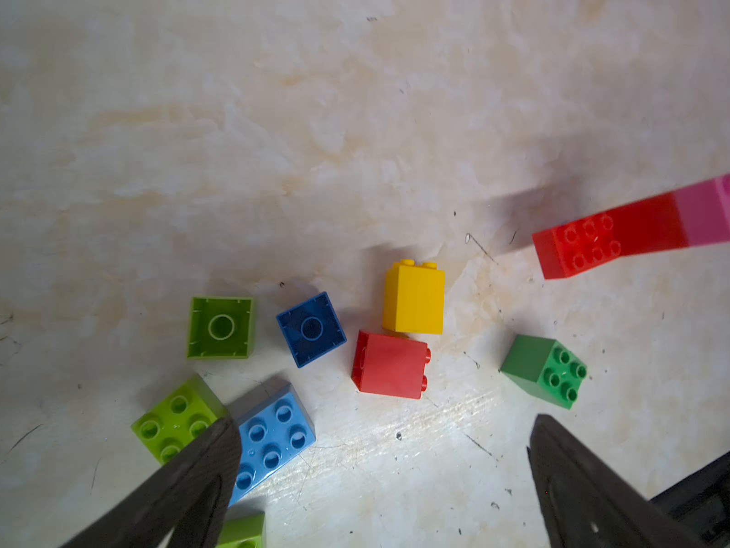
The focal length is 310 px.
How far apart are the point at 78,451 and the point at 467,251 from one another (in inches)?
10.41

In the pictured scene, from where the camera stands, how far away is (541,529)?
231 mm

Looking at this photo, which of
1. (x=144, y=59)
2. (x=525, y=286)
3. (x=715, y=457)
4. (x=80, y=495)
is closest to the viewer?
(x=80, y=495)

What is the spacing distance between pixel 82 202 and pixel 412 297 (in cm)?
20.1

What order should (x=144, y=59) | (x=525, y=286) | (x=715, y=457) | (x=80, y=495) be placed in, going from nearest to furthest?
1. (x=80, y=495)
2. (x=144, y=59)
3. (x=525, y=286)
4. (x=715, y=457)

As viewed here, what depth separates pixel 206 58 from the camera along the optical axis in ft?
0.68

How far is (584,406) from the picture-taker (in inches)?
9.79

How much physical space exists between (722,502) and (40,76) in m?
0.61

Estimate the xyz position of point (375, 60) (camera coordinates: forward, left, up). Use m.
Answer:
(0.234, -0.009, 0.157)

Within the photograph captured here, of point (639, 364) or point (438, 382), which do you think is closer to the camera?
point (438, 382)

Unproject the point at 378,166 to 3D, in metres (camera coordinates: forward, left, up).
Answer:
(0.227, -0.011, 0.076)

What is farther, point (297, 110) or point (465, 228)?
point (465, 228)

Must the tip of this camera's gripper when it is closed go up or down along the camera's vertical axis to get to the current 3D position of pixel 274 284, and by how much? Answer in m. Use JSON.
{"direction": "up", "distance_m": 0.041}

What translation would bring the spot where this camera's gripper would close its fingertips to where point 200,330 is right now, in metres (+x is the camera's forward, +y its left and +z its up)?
(0.077, 0.094, 0.018)

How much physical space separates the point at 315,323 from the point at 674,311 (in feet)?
1.12

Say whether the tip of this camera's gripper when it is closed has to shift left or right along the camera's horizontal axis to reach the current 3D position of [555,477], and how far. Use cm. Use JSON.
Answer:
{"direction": "right", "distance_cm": 4.8}

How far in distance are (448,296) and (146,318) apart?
197 mm

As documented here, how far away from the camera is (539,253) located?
0.671 ft

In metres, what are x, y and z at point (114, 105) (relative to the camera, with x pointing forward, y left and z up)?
(0.193, 0.154, 0.097)

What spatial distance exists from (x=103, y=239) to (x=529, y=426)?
0.31 m

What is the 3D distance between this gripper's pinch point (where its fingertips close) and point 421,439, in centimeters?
13.9

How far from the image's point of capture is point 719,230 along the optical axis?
0.490 feet

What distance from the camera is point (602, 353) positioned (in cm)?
25.8

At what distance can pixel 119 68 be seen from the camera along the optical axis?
0.20 m

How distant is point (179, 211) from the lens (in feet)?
0.64

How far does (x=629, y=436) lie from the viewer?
0.26m
